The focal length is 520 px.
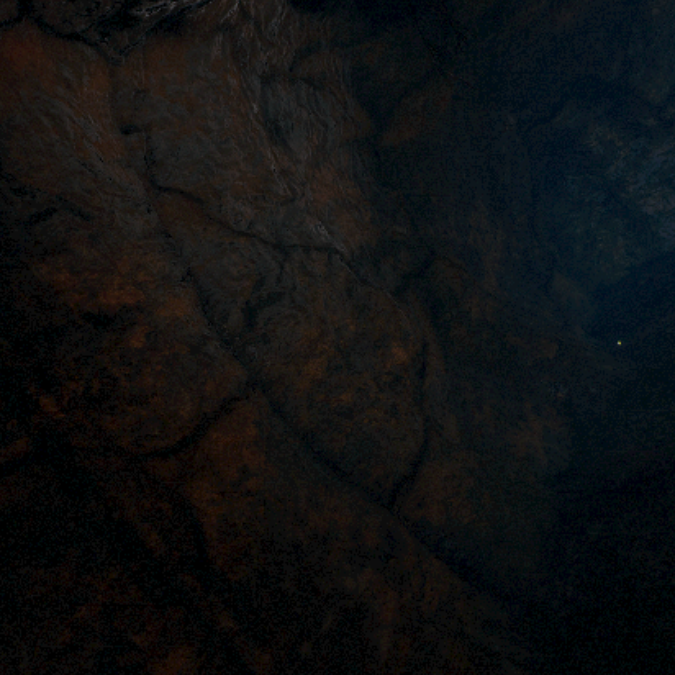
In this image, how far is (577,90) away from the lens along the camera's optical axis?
897 cm

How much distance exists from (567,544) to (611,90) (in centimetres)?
825

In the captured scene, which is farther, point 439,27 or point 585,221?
point 585,221

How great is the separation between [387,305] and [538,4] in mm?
5048

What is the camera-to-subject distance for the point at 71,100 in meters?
3.30

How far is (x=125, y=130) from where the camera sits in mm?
3690

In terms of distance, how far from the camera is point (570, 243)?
1009 centimetres

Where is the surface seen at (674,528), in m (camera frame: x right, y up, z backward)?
(2.07, -1.18, -3.00)

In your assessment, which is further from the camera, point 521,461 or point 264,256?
point 521,461

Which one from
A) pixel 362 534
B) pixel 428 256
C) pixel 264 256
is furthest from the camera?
pixel 428 256

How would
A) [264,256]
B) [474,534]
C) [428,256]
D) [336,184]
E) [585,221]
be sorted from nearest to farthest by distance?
[474,534] → [264,256] → [336,184] → [428,256] → [585,221]

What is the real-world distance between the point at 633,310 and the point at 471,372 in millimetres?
4127

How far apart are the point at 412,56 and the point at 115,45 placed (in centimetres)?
365

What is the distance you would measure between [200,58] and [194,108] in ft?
1.10

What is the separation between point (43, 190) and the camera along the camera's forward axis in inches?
123

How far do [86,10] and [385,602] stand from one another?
380 centimetres

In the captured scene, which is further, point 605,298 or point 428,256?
point 605,298

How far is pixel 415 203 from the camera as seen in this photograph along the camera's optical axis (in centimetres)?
635

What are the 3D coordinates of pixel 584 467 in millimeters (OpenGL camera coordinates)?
(2179, -1156, -4406)

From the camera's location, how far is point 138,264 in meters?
3.48

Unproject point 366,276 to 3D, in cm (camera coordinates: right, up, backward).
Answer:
(29, 57, -510)

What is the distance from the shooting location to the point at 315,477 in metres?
3.61

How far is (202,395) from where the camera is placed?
341cm
